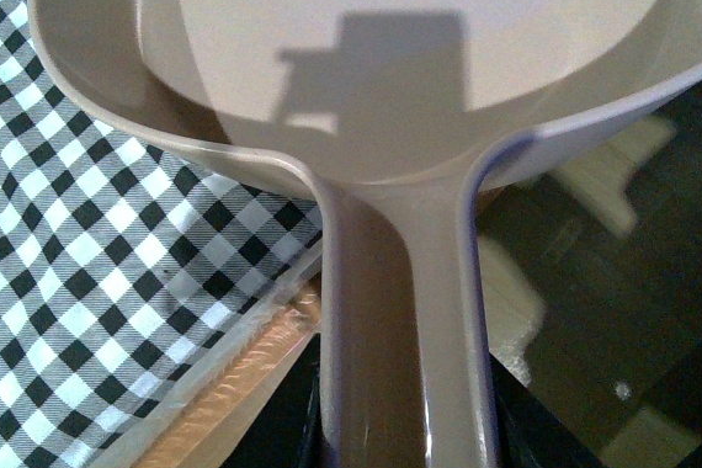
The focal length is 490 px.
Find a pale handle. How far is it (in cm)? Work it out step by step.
Location: (407, 403)
Edges: (322, 357), (487, 357)
Size in the image = 487 − 322 = 165 px
True size ≈ 2.7 cm
Depth = focal length × true size / size in the image = 490 × 2.7 / 165 = 8.0 cm
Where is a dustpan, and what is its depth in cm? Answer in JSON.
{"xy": [384, 83], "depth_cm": 17.7}
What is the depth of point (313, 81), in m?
0.18
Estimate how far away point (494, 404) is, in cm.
7.8
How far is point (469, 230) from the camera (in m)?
0.09
